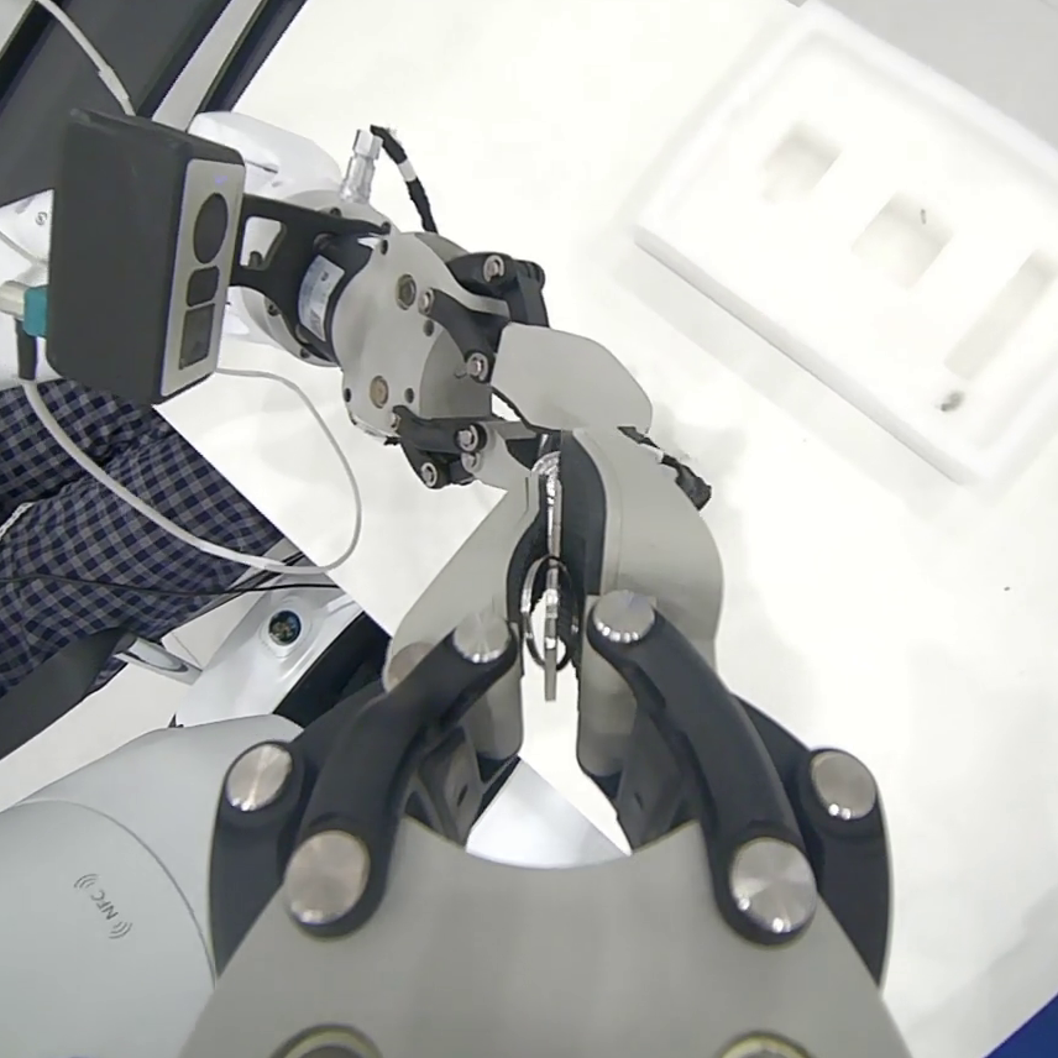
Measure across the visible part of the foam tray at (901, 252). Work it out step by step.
Physical span: about 22.2 cm
Edge pixels: (807, 370), (999, 114)
Span in pixels = sqrt((999 - 807)^2 + (370 - 114)^2) = 320 px
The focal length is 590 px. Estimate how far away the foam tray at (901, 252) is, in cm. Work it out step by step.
Depth = focal length * physical span / span in pixels = 590 * 22.2 / 320 = 40.9 cm
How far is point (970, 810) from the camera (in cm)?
41.5
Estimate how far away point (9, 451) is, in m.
0.639
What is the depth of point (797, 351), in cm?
43.0
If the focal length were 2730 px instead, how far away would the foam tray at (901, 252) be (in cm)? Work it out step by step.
Depth = focal length * physical span / span in pixels = 2730 * 22.2 / 320 = 189.4 cm
